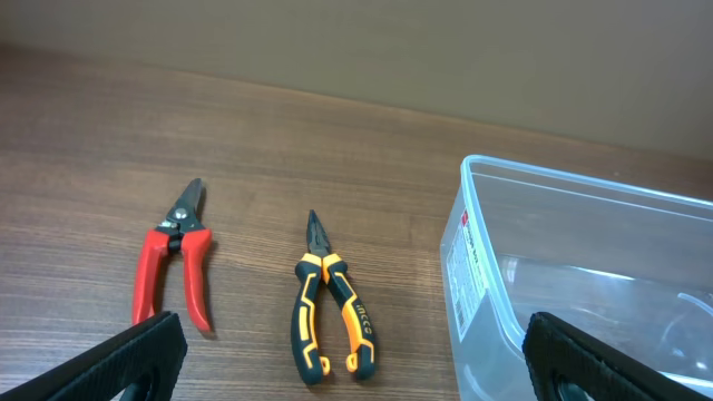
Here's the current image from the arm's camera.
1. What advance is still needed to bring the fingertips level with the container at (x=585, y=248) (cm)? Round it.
22cm
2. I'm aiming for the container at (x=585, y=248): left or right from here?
right
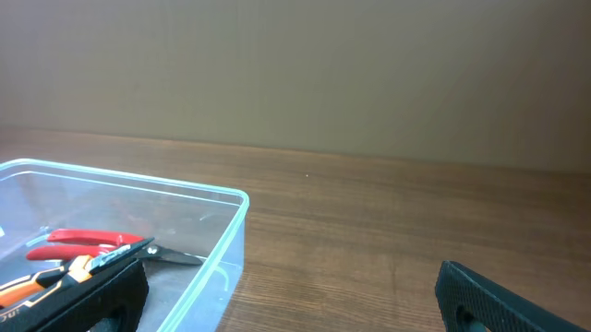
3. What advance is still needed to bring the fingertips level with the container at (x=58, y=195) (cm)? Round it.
25cm
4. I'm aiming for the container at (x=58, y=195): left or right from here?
left
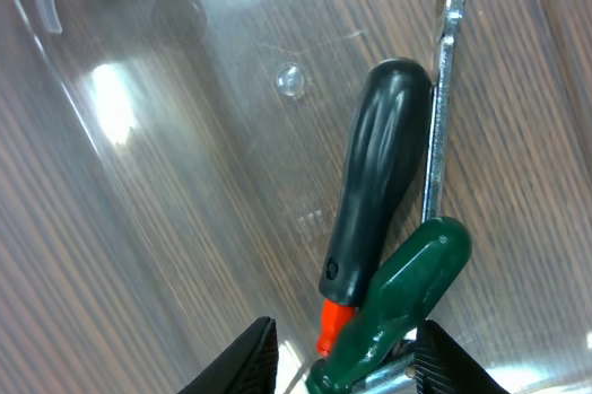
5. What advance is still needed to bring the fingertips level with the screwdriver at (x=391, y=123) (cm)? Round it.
3cm
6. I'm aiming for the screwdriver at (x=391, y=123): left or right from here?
right
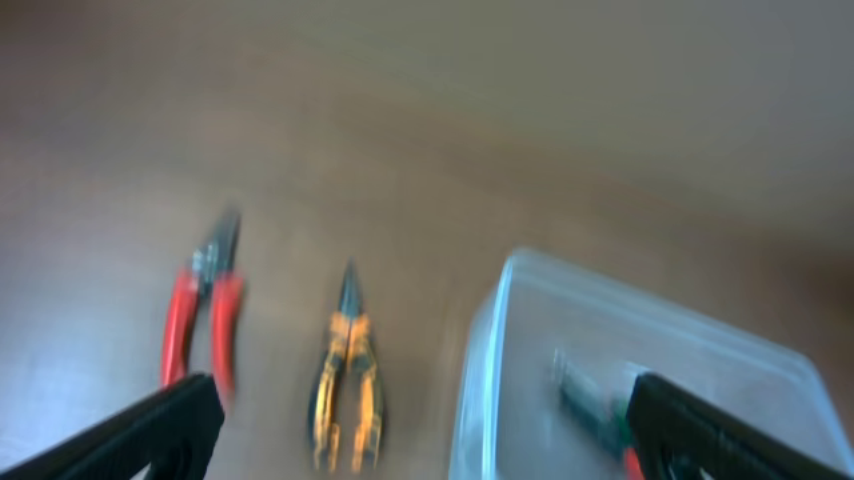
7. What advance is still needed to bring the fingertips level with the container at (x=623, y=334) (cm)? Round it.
25cm
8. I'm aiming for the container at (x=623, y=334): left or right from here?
right
